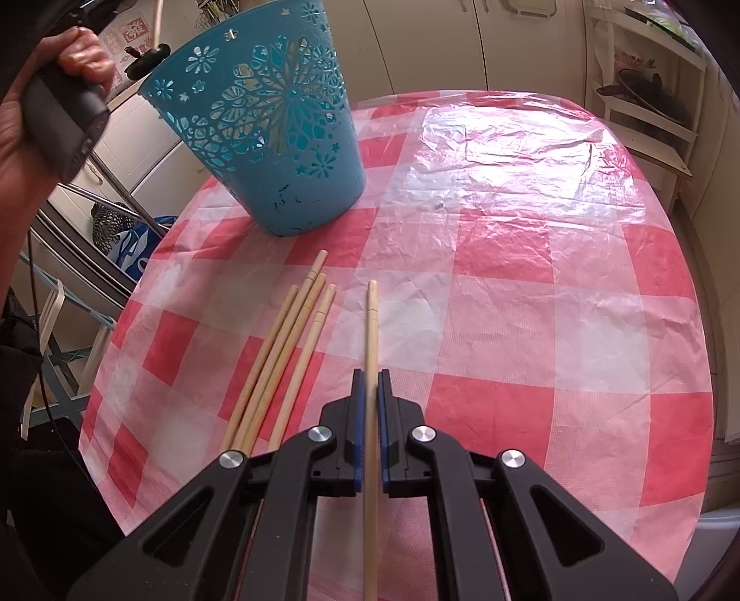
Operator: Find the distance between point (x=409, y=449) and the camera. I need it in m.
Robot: 0.077 metres.
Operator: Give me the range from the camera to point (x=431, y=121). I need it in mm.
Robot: 240 millimetres.
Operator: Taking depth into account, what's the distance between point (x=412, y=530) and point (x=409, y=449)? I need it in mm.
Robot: 53 millimetres.
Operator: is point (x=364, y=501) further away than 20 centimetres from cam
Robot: No.
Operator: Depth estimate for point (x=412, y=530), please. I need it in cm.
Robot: 9.1 centimetres.
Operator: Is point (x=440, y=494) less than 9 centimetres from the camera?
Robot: Yes.
